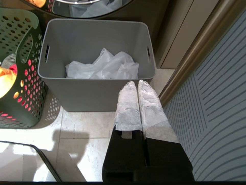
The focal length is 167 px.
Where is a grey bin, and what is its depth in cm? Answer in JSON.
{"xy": [92, 95], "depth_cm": 58.7}
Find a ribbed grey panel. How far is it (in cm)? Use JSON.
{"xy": [227, 102], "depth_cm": 26.6}
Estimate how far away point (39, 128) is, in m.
0.685
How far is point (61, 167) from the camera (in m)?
0.616
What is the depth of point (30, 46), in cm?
54.1
